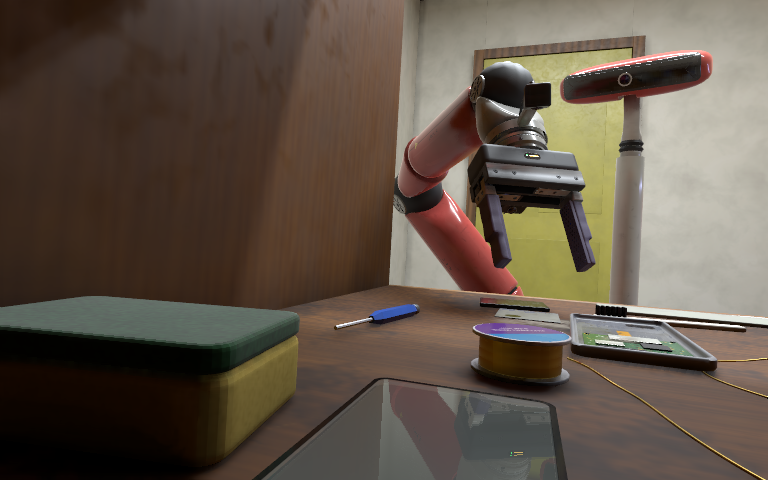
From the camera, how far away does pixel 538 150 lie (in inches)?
19.13

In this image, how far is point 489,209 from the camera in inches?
17.71

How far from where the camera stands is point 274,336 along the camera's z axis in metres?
0.147

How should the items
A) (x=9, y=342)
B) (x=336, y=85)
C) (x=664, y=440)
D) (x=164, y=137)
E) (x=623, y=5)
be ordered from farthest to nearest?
1. (x=623, y=5)
2. (x=336, y=85)
3. (x=164, y=137)
4. (x=664, y=440)
5. (x=9, y=342)

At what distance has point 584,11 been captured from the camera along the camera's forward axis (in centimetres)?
270.1

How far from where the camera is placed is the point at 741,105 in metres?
2.434

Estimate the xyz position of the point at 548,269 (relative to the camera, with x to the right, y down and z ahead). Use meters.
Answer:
(0.980, 0.176, 2.682)

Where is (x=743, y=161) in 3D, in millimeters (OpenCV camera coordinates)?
(1935, -422, 2424)

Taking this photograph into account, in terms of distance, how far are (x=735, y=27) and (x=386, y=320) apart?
3.099 meters

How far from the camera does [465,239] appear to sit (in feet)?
2.719

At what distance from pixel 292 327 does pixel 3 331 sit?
0.082 meters

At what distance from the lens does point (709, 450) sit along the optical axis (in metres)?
0.145

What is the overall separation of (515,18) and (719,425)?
10.228 ft

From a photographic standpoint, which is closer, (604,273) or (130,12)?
(130,12)

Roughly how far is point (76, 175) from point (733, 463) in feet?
0.912

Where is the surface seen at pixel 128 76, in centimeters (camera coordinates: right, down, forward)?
(-13.3, -8.5, 23.5)

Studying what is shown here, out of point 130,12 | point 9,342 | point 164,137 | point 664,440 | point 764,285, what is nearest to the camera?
point 9,342

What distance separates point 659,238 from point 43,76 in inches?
114.20

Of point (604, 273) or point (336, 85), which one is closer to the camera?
point (336, 85)

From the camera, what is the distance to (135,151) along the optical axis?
242mm

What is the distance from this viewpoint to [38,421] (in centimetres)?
12.1

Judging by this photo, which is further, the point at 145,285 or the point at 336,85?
the point at 336,85

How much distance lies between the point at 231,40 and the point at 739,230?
292.1 centimetres
